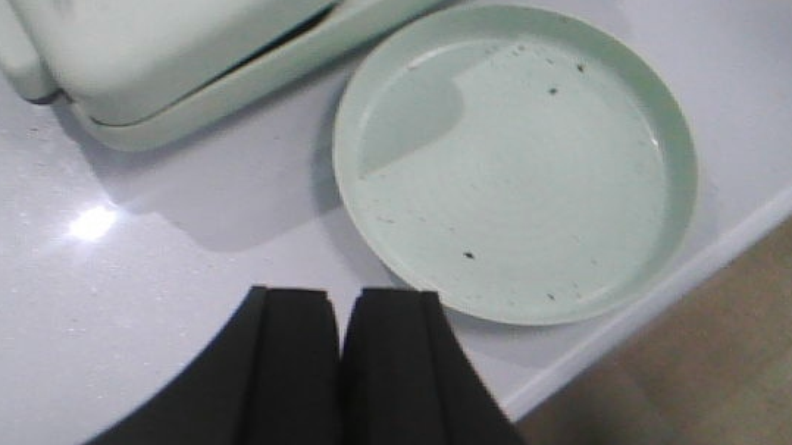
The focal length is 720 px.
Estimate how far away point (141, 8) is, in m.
0.320
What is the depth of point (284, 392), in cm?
8.8
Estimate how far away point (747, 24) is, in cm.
42.7
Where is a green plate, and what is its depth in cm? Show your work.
Pixel: (515, 157)
Edges: (341, 106), (688, 222)
Apparent size = sqrt((688 - 341)^2 + (222 - 106)^2) = 366 px
Physical size: about 18.4 cm
Depth = focal length * physical size / apparent size = 720 * 18.4 / 366 = 36.2 cm
